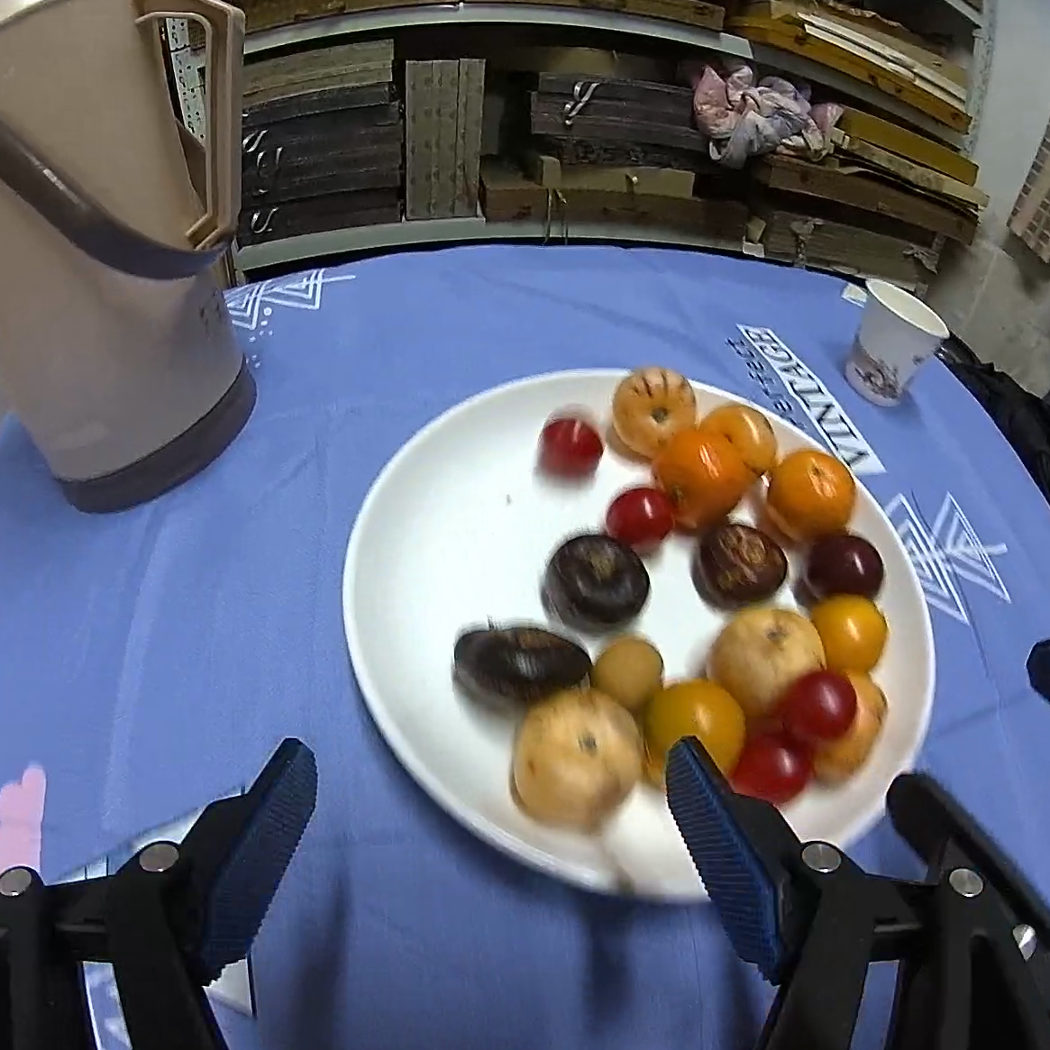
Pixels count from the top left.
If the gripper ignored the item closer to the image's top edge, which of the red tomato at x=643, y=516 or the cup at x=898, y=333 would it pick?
The red tomato
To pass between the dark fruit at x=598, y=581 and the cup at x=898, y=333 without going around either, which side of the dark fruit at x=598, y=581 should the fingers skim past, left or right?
Right
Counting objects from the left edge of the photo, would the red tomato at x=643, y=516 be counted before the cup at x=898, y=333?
Yes
